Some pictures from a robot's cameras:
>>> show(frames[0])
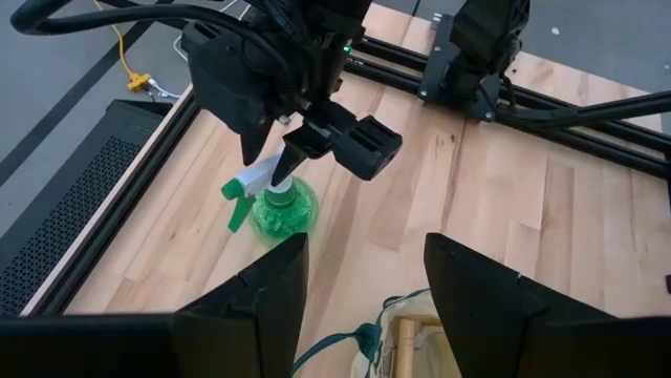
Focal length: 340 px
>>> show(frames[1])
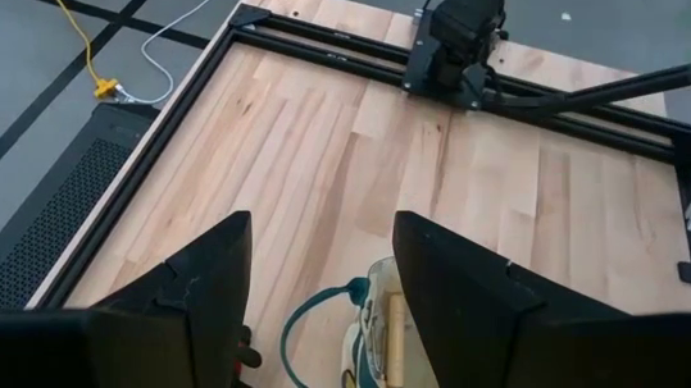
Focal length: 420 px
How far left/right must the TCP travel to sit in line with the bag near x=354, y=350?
To line the gripper up with the bag near x=354, y=350, it needs to move 4.9 cm right.
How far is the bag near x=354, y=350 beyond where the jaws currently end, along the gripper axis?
The gripper's remaining advance to be level with the bag near x=354, y=350 is 19.4 cm.
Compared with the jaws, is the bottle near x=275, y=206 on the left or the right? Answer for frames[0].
Horizontally, the bottle near x=275, y=206 is offset from the gripper to the left.
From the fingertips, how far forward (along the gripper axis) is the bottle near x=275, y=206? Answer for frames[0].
For the fingertips to be even with the bottle near x=275, y=206, the arm must advance 24.0 cm.
